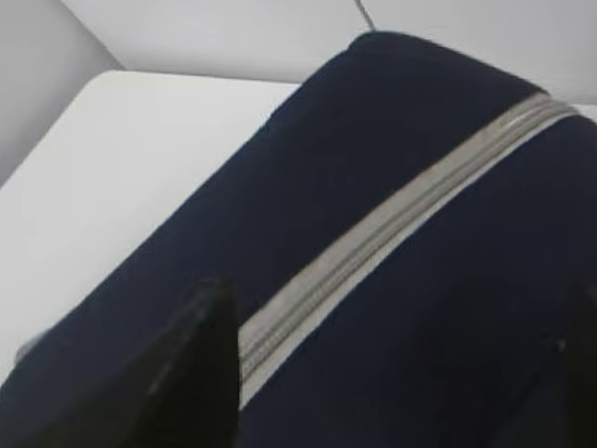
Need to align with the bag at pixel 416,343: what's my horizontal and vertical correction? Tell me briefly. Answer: Correction is 0.2 in to the right and 1.3 in down.
